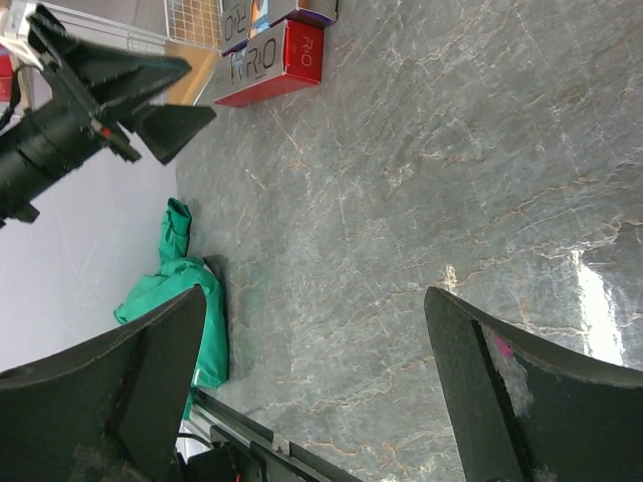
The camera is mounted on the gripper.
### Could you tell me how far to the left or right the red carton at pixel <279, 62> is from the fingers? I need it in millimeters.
left 32

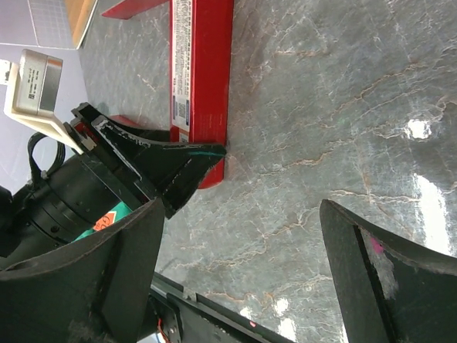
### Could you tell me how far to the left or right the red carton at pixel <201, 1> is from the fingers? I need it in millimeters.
left 33

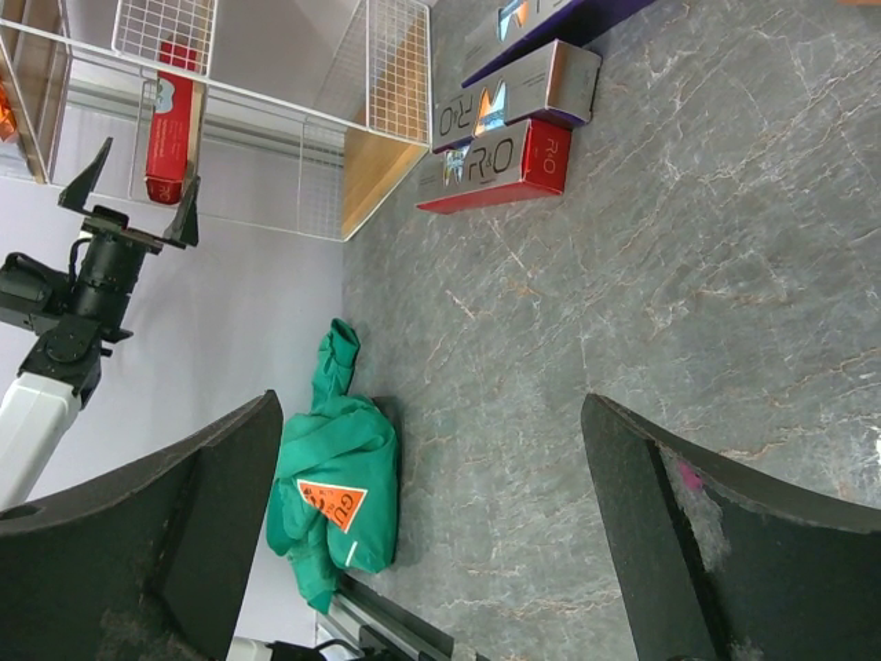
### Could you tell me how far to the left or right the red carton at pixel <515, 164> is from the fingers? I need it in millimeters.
right 61

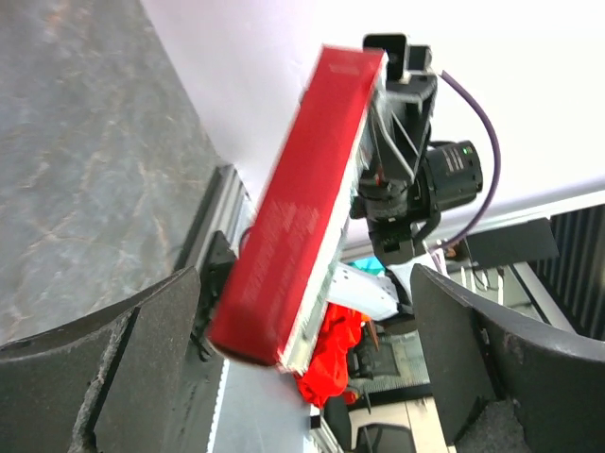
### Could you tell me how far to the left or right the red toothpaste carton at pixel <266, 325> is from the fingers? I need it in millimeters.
left 17

